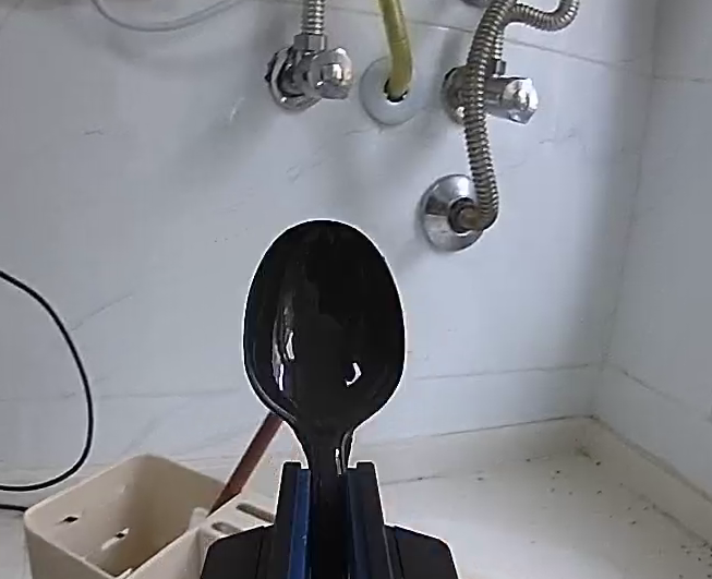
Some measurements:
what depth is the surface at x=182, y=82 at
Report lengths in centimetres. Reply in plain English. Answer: The image puts the surface at x=182, y=82 at a depth of 44.6 cm.
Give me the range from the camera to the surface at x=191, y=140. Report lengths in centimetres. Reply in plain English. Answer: Measured from the camera, the surface at x=191, y=140 is 46.0 cm away.
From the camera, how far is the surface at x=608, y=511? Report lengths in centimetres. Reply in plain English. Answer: The surface at x=608, y=511 is at a depth of 57.1 cm.
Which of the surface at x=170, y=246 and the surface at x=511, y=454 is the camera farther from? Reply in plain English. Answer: Comparing the surface at x=511, y=454 and the surface at x=170, y=246, the more distant object is the surface at x=511, y=454.
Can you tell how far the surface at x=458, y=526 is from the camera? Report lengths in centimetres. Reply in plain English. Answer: The surface at x=458, y=526 has a depth from the camera of 54.0 cm.
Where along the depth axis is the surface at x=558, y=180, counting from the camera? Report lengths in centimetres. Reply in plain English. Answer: The surface at x=558, y=180 lies at roughly 59.3 cm from the camera.
